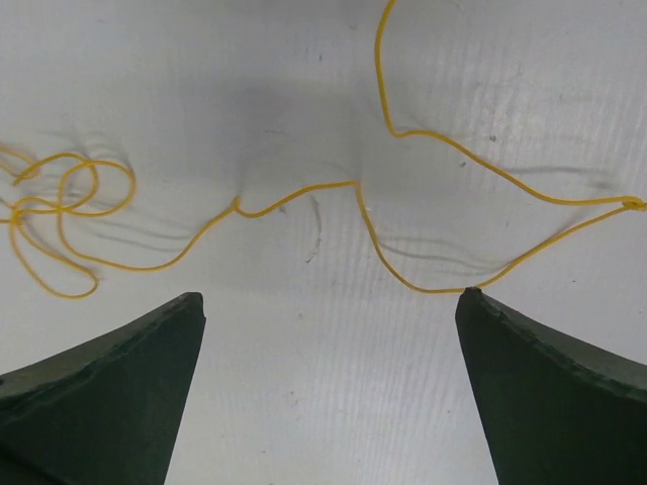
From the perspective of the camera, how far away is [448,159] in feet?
0.64

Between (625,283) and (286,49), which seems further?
(625,283)

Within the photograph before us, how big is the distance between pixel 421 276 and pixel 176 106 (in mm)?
140

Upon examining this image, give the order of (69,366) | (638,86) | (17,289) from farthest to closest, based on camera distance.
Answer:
(17,289) > (638,86) > (69,366)

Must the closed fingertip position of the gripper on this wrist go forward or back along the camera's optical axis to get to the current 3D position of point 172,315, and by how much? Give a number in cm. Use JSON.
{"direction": "back", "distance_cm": 2.9}

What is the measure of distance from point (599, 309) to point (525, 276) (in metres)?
0.04

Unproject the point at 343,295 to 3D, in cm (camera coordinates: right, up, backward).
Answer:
(0.9, -2.7, -22.5)

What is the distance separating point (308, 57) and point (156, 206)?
0.10 metres

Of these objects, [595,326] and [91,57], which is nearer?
[91,57]

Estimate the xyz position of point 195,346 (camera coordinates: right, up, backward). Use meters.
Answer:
(-0.042, -0.034, -0.143)

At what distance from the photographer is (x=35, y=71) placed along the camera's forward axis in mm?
196

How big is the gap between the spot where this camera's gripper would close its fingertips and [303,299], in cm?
8.0

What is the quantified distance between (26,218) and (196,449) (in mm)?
171

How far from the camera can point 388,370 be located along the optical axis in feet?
0.79

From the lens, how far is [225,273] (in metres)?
0.23

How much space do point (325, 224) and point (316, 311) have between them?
4.9 centimetres

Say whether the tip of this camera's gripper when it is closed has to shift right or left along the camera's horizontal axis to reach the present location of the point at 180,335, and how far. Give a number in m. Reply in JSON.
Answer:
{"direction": "left", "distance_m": 0.041}

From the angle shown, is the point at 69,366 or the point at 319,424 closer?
the point at 69,366

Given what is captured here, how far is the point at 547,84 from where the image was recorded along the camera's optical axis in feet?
0.58

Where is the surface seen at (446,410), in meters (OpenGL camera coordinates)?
(0.070, -0.096, -0.248)

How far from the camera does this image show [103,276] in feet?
0.77

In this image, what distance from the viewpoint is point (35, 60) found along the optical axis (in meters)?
0.19

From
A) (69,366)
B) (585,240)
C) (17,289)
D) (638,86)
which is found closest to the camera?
(69,366)

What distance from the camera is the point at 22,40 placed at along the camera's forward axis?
0.19 metres

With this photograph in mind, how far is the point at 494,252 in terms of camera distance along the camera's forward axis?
208 mm

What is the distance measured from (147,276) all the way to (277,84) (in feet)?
0.40

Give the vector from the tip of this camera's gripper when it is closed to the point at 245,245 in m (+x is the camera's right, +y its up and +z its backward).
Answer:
(-0.039, 0.016, -0.070)
